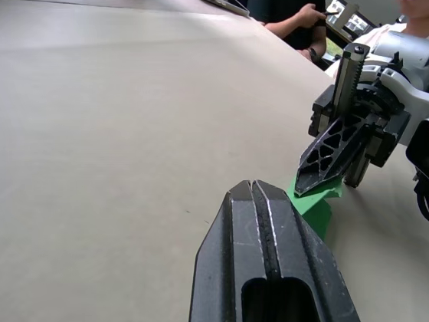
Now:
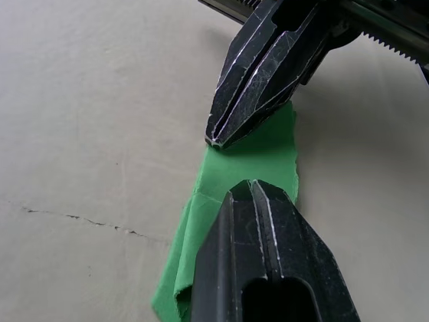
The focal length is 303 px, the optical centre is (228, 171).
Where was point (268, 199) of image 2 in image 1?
on the gripper
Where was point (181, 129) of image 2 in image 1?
hidden
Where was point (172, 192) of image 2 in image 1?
hidden
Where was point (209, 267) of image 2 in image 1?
on the gripper
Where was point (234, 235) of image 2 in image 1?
on the gripper
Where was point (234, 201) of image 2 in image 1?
on the gripper
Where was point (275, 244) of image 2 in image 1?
on the gripper
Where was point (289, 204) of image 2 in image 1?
on the gripper
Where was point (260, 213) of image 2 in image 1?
on the gripper
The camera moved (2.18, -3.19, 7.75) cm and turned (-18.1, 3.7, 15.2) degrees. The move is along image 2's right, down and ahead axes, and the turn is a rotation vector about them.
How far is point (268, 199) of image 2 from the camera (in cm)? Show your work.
Same point in image 1: it moves with the camera, so can't triangulate
Depth by eye: about 7.4 cm
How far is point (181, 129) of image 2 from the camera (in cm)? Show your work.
Same point in image 1: hidden, so can't triangulate
Depth by eye: about 11.7 cm
